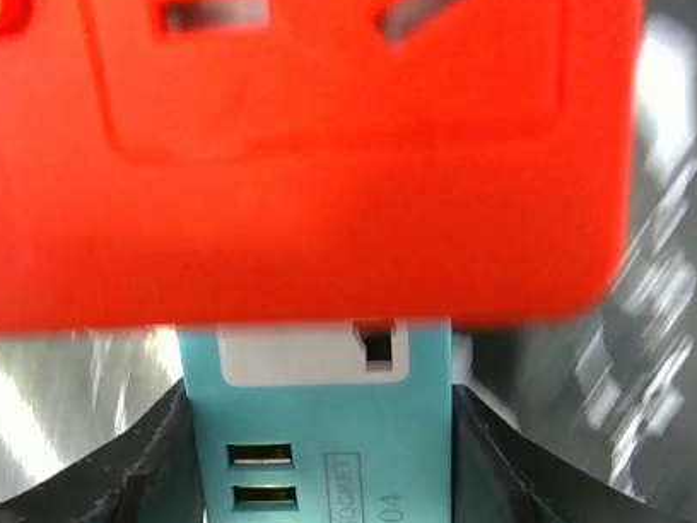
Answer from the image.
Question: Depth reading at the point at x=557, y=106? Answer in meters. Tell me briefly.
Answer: Roughly 0.064 m.

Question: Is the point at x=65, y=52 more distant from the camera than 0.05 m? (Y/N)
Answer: Y.

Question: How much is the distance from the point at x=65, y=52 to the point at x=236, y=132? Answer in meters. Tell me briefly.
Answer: The distance is about 0.017 m.

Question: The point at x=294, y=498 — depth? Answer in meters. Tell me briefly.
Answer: Close to 0.129 m.

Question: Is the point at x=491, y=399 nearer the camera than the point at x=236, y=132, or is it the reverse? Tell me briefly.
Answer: Pretty sure it's the point at x=236, y=132.

